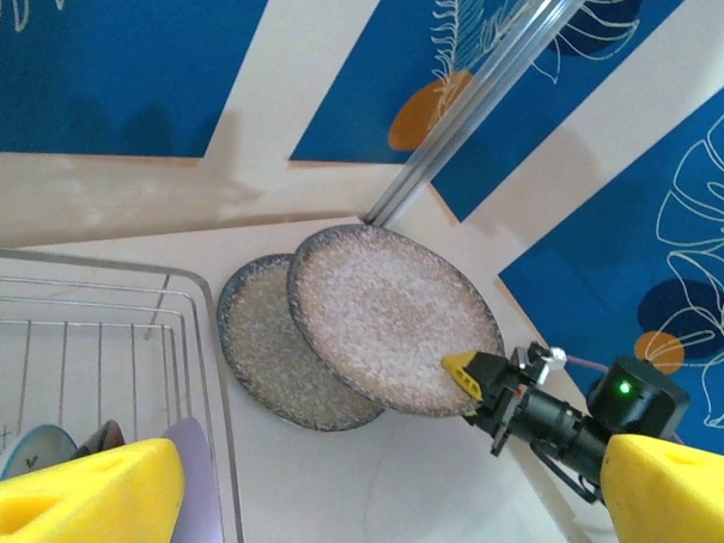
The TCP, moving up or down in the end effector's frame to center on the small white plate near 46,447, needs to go 0.135 m down.
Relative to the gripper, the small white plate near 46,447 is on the left.
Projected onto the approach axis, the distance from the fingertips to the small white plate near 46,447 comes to 0.137 m.
